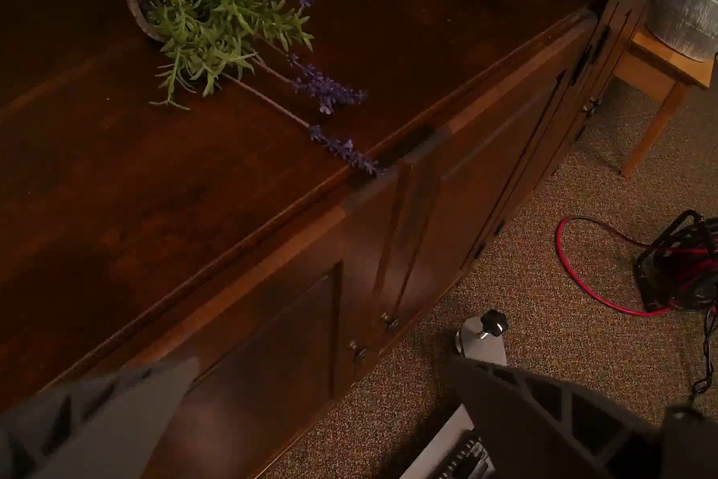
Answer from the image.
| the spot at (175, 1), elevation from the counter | 6.2 centimeters. |
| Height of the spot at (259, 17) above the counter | 5.8 centimeters. |
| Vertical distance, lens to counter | 19.2 centimeters. |
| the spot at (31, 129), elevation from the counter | 0.0 centimeters. |
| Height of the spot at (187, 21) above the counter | 5.4 centimeters. |
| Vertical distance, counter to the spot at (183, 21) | 5.5 centimeters. |
